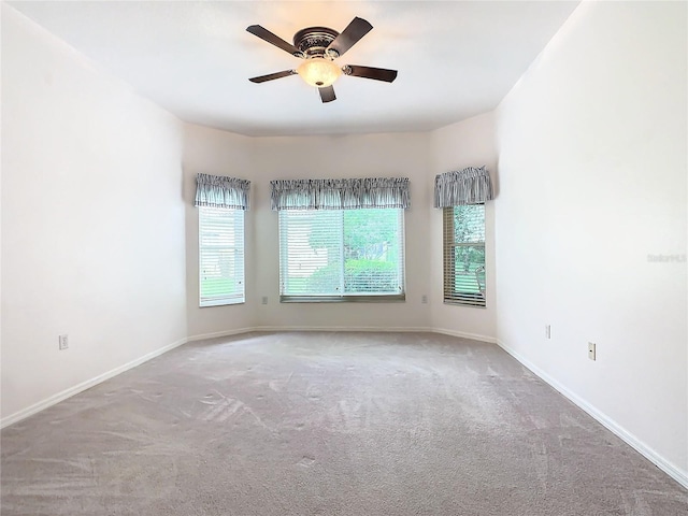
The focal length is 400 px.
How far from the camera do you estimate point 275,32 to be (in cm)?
300

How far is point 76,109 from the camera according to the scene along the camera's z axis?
3.29 meters

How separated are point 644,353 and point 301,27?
3.00 m

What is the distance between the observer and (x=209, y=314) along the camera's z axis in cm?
525

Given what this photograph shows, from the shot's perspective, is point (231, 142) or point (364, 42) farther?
point (231, 142)

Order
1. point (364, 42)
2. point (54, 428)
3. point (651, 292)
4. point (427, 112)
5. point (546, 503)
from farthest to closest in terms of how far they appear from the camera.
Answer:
1. point (427, 112)
2. point (364, 42)
3. point (54, 428)
4. point (651, 292)
5. point (546, 503)

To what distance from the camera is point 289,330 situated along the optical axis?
222 inches

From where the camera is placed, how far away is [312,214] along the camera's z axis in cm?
567

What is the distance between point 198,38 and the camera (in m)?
3.04

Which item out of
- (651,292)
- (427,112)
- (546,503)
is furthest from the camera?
(427,112)

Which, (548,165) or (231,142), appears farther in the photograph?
(231,142)

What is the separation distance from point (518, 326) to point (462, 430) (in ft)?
6.38

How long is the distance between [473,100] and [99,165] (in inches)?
148

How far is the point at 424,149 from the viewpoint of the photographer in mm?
5496

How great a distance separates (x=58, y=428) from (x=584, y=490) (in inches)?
119

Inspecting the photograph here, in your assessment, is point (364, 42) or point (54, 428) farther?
point (364, 42)

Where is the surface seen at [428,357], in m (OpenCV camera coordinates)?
(0.88, 1.03, 4.20)

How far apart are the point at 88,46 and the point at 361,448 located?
11.7 feet

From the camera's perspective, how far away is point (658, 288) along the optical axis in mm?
2053

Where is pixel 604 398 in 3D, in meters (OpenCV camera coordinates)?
(1.63, 0.88, 2.53)

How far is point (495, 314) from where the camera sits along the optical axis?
4.75 meters

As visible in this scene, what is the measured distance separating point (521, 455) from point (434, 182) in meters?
3.85

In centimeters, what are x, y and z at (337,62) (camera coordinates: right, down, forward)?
(-6, -171, 353)
